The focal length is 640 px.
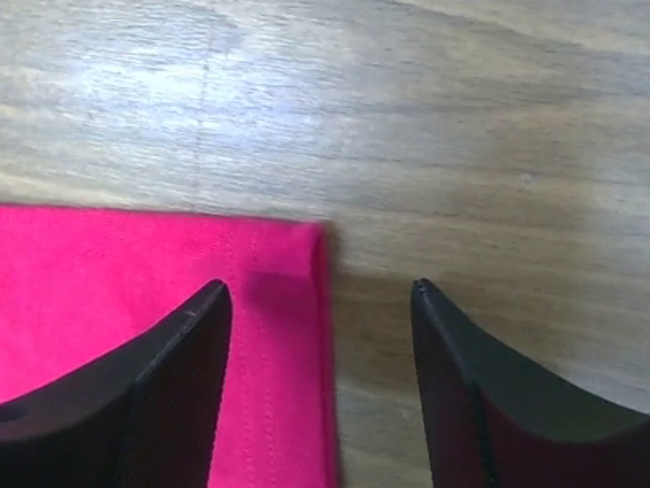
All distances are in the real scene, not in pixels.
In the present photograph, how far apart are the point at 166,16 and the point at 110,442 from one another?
0.379 ft

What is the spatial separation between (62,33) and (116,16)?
0.057 feet

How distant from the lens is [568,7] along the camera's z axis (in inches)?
5.12

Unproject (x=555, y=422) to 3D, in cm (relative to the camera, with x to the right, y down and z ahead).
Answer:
(2.5, 1.9, 6.8)

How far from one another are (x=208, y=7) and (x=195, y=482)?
10.8 centimetres

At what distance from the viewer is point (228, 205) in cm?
16.2

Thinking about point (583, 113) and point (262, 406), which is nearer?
point (583, 113)

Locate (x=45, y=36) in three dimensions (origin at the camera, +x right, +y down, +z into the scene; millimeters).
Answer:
(-75, -56, 168)

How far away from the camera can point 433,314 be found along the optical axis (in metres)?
0.119

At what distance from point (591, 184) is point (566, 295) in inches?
1.01

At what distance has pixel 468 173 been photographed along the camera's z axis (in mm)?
143

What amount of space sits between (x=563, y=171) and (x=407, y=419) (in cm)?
7.1

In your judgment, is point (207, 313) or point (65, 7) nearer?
point (207, 313)

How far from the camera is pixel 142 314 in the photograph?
0.176m

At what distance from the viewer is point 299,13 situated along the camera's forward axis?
0.147m

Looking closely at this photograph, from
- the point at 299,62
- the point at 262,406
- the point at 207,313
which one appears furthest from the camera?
the point at 262,406

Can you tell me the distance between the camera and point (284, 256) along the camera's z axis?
16.0 cm

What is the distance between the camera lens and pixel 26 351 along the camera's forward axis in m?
0.191

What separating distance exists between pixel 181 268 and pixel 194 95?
0.148 feet

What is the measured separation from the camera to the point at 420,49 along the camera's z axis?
0.141 meters

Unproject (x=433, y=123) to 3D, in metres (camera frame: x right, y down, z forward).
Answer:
(0.025, -0.028, 0.143)

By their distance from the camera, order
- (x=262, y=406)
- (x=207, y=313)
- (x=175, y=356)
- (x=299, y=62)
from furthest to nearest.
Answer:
(x=262, y=406) > (x=299, y=62) > (x=207, y=313) > (x=175, y=356)

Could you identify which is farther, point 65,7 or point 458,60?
point 65,7
